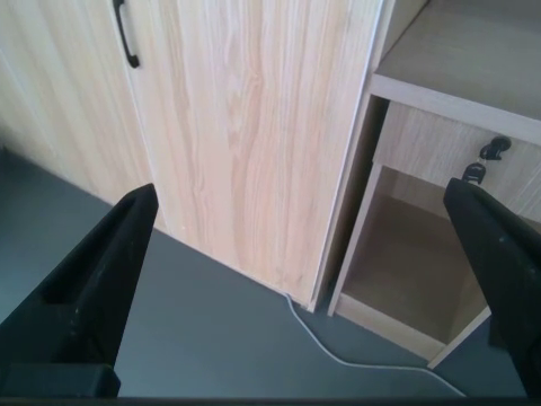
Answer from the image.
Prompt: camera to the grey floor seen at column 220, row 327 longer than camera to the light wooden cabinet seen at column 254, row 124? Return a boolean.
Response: True

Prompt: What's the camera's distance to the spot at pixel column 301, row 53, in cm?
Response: 49.8

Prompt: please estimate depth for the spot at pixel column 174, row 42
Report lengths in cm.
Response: 58.2

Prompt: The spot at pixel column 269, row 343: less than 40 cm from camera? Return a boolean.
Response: False

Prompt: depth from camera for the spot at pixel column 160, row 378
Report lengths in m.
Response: 0.867

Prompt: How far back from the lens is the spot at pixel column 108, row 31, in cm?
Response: 63.3

